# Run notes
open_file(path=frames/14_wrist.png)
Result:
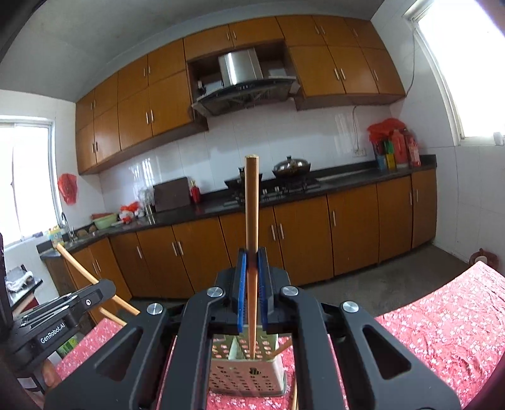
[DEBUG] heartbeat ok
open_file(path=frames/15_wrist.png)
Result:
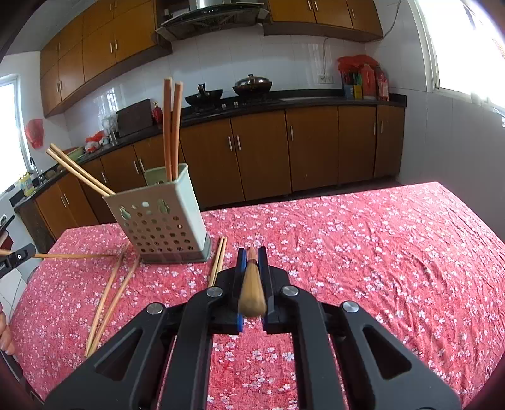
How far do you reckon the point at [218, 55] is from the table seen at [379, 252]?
1.9 m
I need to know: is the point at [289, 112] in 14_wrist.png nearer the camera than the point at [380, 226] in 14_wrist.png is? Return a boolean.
false
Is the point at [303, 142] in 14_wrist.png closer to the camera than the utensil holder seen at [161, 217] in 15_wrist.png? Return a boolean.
false
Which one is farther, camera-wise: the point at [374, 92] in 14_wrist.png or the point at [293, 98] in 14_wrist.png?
the point at [293, 98] in 14_wrist.png
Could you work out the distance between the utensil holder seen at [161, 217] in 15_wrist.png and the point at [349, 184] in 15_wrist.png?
1.7 m
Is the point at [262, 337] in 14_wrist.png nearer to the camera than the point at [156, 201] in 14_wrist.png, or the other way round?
the point at [262, 337] in 14_wrist.png
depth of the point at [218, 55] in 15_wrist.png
1.4 m
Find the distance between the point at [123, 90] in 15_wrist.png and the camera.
1.4 m
